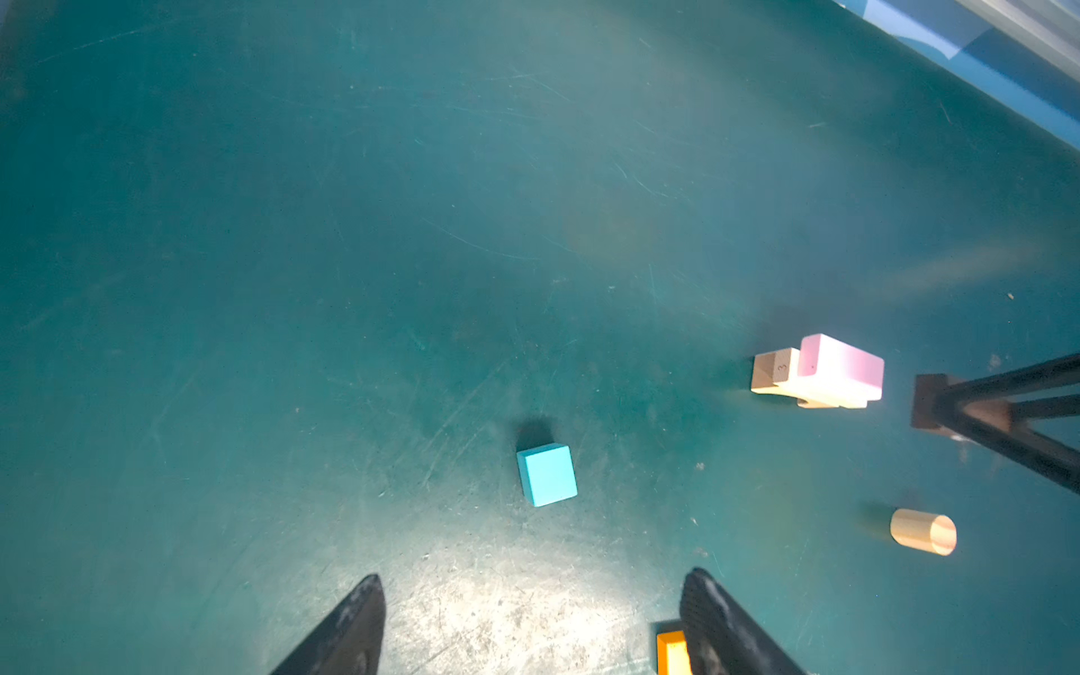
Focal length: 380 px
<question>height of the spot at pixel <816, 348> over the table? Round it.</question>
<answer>around 0.05 metres</answer>
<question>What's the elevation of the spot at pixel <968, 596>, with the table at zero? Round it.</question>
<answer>around 0.00 metres</answer>
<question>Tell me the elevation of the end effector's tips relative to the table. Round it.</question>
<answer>around 0.17 metres</answer>
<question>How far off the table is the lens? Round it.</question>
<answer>around 0.26 metres</answer>
